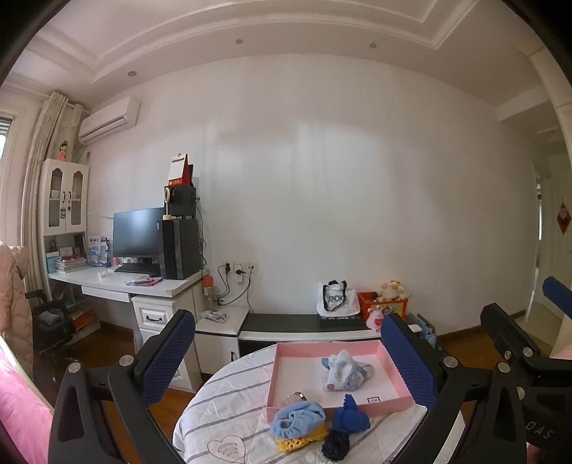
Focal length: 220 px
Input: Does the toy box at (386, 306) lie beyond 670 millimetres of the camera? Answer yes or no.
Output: yes
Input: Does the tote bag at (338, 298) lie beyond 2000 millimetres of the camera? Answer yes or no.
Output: no
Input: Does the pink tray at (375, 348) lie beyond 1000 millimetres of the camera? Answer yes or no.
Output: no
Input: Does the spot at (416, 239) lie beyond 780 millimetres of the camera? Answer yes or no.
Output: yes
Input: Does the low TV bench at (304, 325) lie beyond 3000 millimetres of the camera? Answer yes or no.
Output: no
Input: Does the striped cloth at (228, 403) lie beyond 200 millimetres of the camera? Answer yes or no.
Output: yes
